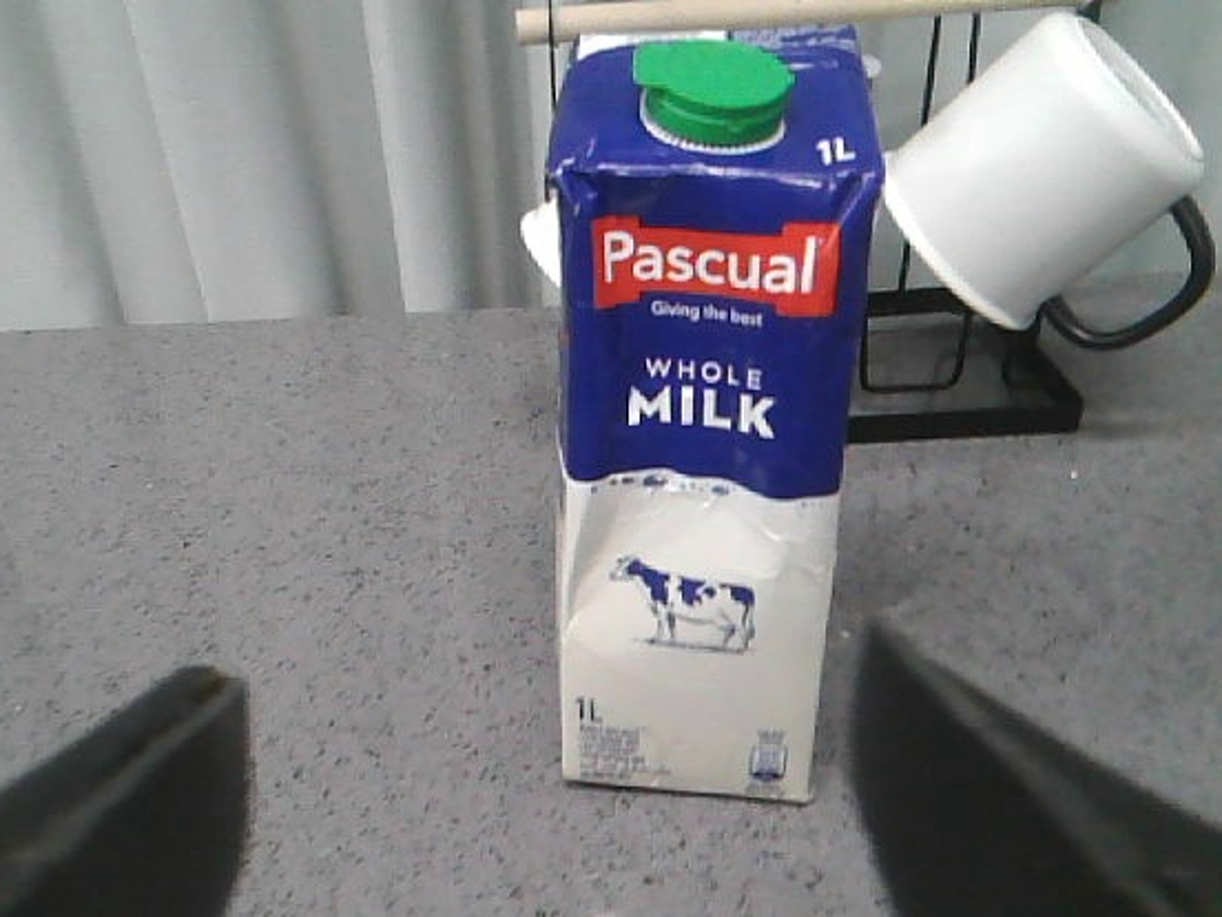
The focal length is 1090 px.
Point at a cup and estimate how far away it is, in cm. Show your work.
Pixel: (1054, 160)
Opposite edges: (966, 88), (1170, 321)
Apparent size = sqrt((1170 - 966)^2 + (321 - 88)^2) = 310 px
True size ≈ 11.9 cm
Depth = focal length * true size / apparent size = 1090 * 11.9 / 310 = 41.8 cm
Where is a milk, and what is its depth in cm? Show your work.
Pixel: (713, 260)
Opposite edges: (561, 415), (844, 415)
Apparent size = 844 - 561 = 283 px
True size ≈ 6.7 cm
Depth = focal length * true size / apparent size = 1090 * 6.7 / 283 = 25.8 cm
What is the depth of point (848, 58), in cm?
26.6
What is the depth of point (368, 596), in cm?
42.5
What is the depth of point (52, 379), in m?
0.59
